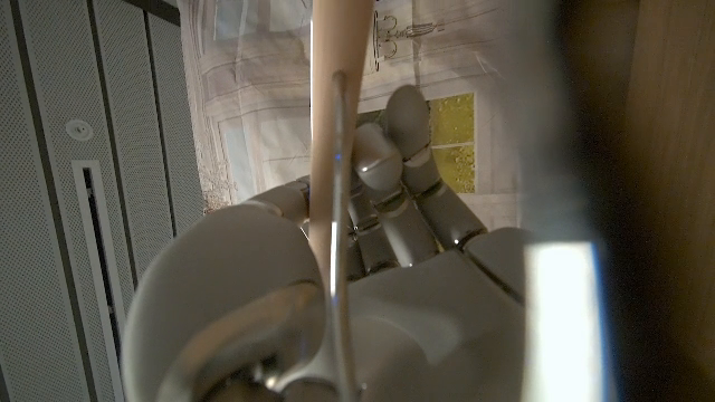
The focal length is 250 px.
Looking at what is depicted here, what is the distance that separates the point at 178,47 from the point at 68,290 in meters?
1.12

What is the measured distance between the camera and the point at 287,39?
533mm

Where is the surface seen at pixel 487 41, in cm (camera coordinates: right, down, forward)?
(21.9, -24.5, 40.2)

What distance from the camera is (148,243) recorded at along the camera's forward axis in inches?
47.23

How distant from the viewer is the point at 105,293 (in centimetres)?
106.0

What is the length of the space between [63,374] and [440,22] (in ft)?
5.30

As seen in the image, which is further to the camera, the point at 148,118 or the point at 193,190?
the point at 193,190

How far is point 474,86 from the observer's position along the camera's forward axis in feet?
1.33

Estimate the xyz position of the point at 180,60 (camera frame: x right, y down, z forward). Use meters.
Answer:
(-0.896, -0.703, 1.300)

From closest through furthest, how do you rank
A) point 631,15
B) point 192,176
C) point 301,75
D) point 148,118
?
point 631,15 → point 301,75 → point 148,118 → point 192,176

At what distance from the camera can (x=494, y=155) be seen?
0.41 meters

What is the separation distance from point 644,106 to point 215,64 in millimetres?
762

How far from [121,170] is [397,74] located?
4.189ft

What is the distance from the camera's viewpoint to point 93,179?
1012 mm

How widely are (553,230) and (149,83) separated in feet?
5.26

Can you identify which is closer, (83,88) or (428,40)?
(428,40)

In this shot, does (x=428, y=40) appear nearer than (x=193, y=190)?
Yes

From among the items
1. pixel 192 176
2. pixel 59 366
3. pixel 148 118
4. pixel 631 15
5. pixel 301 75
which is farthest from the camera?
pixel 192 176

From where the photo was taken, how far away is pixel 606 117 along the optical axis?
1.153 ft

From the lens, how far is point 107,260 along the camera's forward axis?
1064mm

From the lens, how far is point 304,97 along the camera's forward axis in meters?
0.51

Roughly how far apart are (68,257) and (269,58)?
3.638 feet

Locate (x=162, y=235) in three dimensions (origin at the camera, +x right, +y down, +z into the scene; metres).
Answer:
(-0.957, 0.130, 1.258)
